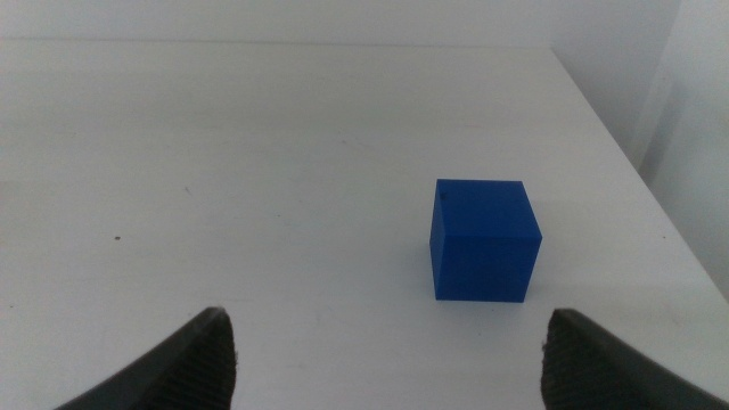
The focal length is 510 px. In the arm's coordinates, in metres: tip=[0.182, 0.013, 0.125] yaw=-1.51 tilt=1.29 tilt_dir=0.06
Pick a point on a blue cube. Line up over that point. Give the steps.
Blue cube: at (482, 238)
Where the gripper would land: below the picture
Offset right in the picture: about 0.056 m
Offset up in the picture: about 0.132 m
Picture right, in the arm's axes = (cos(yaw), sin(yaw)) = (cos(-1.51), sin(-1.51)) = (0.061, -0.998)
Picture up, in the arm's axes = (-sin(yaw), cos(yaw)) = (0.998, 0.061)
Move = offset right * picture right + offset up * picture up = 0.056 * (0.061, -0.998) + 0.132 * (0.998, 0.061) = (0.135, -0.048) m
New position = tip + move = (0.182, 0.013) + (0.135, -0.048) = (0.317, -0.035) m
Length of the move = sqrt(0.135^2 + (-0.048)^2) = 0.143 m
Already lined up (within 0.02 m)? 0.143 >= 0.02, so no
